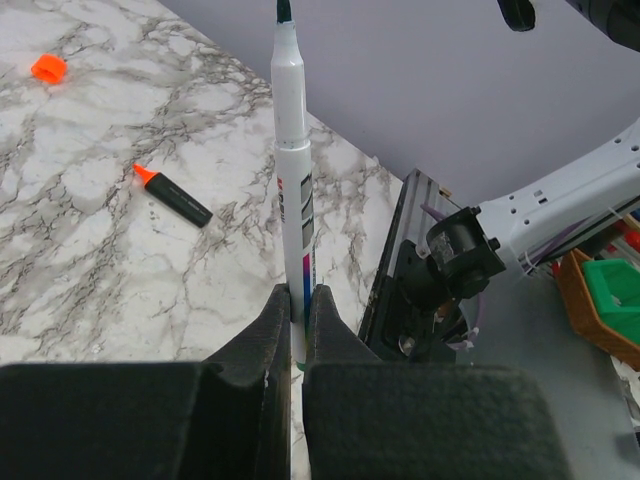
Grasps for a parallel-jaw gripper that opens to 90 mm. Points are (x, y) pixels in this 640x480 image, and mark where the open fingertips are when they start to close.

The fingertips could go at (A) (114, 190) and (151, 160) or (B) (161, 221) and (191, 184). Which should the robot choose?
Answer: B

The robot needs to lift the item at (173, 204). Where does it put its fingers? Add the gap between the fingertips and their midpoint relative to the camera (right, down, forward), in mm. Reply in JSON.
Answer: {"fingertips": [[154, 216], [190, 184]], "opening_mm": 68, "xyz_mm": [-165, -50, 431]}

